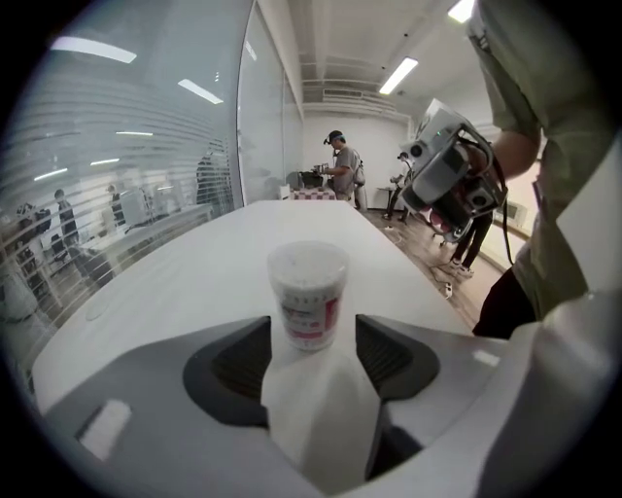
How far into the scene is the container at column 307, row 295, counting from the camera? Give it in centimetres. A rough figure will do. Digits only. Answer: 8
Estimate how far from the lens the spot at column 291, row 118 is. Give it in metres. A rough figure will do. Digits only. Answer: 1.73
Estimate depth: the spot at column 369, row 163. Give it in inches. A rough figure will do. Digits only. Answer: 128
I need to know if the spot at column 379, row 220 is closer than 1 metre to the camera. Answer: no
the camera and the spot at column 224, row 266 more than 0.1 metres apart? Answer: yes
